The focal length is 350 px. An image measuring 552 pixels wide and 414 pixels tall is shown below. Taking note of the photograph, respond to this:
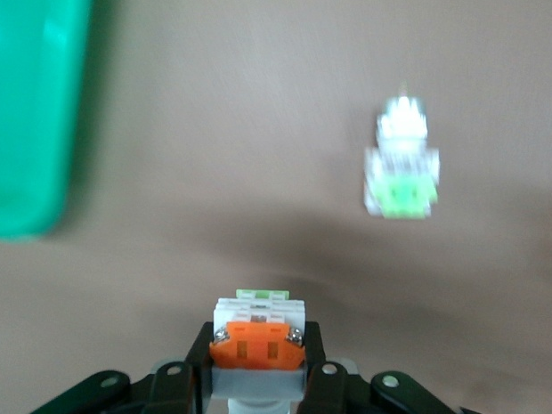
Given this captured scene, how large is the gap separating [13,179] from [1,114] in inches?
1.63

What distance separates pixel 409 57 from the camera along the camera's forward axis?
203 mm

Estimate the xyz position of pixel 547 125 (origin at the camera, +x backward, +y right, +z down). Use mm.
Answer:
(-204, 164, -49)

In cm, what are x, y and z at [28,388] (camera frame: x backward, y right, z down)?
(-25.8, -18.6, 13.6)

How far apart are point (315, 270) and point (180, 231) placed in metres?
0.09

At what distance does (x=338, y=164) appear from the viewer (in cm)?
21.6

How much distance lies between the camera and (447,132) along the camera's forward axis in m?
0.21

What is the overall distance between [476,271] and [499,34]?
14.5 cm

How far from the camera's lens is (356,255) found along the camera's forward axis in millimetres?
225

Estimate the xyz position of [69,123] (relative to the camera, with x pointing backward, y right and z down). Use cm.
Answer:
(-19.8, -11.8, -4.8)

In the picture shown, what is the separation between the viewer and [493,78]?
0.20 m

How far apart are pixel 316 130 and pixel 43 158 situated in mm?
159

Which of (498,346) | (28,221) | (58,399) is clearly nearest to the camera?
(58,399)

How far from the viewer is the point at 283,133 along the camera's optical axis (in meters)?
0.21

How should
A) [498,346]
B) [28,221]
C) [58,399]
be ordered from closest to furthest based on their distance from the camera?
1. [58,399]
2. [28,221]
3. [498,346]

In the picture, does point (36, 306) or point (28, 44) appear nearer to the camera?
point (28, 44)

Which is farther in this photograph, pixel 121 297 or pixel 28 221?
pixel 121 297

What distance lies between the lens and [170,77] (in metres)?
0.21

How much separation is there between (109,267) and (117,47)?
0.468 feet

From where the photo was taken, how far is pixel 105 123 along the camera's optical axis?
22.1cm

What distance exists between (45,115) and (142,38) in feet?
0.24

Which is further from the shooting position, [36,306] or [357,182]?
[36,306]

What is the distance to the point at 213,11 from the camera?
206mm
